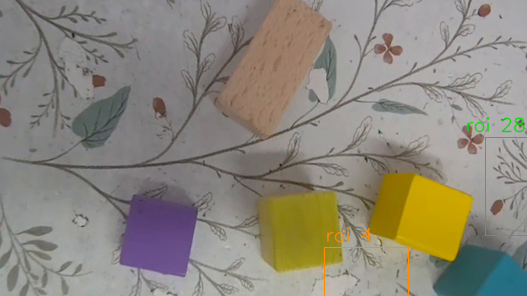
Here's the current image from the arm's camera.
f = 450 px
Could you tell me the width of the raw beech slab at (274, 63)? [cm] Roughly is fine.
3 cm

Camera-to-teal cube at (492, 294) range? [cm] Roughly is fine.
20 cm

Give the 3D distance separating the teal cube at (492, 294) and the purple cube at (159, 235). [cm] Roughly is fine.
15 cm

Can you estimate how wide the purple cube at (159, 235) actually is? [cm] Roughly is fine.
3 cm

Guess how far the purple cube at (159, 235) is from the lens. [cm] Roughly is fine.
20 cm

